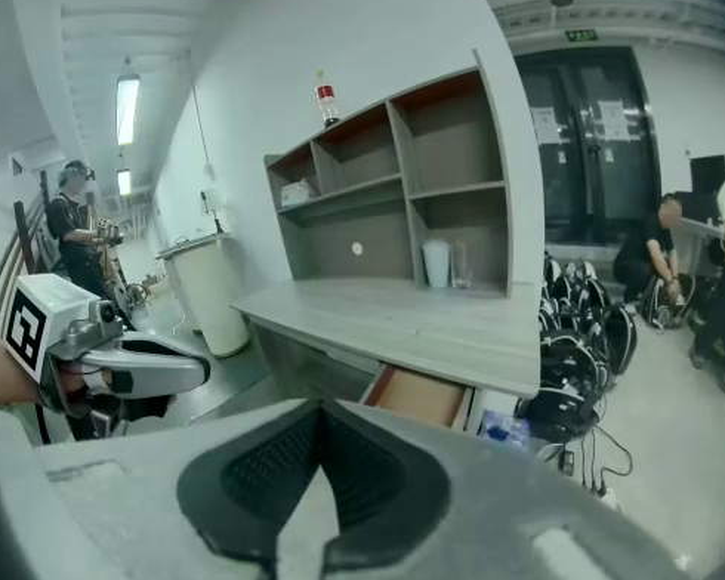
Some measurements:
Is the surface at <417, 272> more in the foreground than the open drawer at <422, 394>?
No.
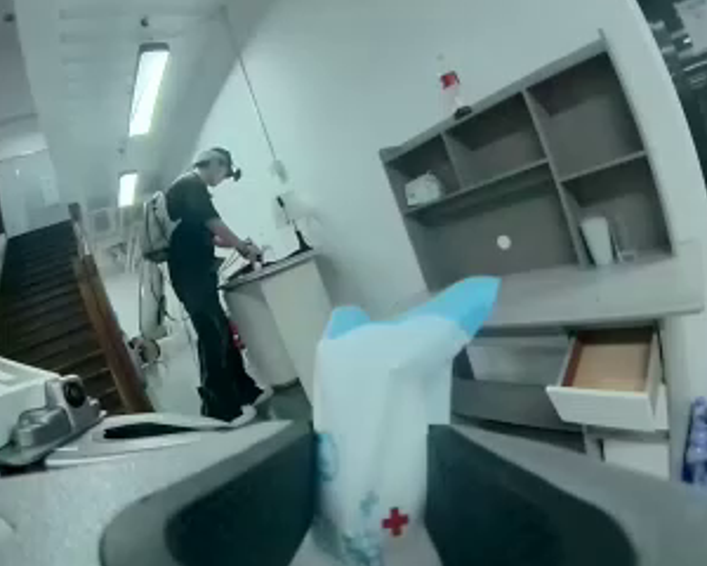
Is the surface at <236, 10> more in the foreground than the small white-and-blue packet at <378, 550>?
No.
